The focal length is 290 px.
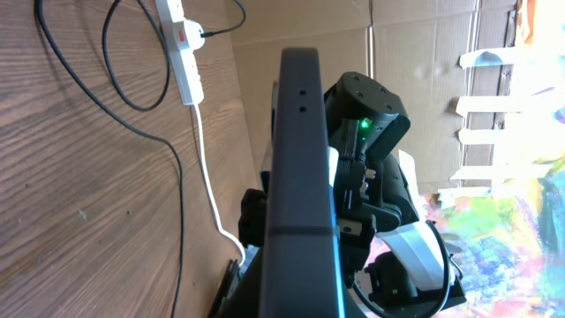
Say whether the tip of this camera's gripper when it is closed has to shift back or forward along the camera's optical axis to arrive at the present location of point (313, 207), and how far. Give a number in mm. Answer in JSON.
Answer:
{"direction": "back", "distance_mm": 22}

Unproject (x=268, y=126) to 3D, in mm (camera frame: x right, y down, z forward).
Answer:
(-52, -116, 1016)

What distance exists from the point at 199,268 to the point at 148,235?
0.19m

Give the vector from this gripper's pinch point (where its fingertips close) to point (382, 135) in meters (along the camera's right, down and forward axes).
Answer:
(0.088, -0.055, 0.156)

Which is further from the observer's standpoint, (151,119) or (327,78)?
(327,78)

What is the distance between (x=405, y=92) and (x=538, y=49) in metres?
0.39

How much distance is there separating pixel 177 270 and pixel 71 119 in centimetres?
30.1

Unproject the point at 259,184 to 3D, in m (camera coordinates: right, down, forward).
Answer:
(-0.094, 0.095, 1.110)

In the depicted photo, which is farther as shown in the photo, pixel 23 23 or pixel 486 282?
pixel 486 282

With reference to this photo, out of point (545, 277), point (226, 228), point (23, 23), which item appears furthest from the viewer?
point (545, 277)

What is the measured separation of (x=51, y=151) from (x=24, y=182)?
0.04 m

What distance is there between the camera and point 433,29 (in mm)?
860

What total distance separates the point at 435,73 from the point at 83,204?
97.1cm

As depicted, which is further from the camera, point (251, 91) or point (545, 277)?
point (545, 277)

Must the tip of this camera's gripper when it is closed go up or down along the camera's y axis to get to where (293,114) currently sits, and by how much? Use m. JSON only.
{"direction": "up", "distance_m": 0.049}

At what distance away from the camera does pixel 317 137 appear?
0.09 m

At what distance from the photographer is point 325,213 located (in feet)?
0.24

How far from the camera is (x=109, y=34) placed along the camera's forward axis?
381mm

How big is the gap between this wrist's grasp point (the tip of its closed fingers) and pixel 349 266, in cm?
15.2

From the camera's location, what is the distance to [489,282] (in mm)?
1162

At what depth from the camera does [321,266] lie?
0.211 ft

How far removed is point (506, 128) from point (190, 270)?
1.05 meters

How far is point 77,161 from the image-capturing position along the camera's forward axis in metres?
0.31

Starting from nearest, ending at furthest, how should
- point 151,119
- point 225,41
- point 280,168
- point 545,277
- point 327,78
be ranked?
1. point 280,168
2. point 151,119
3. point 225,41
4. point 327,78
5. point 545,277

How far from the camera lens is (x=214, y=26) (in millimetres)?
771

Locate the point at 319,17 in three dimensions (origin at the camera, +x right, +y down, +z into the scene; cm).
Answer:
(11.0, -43.9, 88.2)

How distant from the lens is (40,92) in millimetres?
278
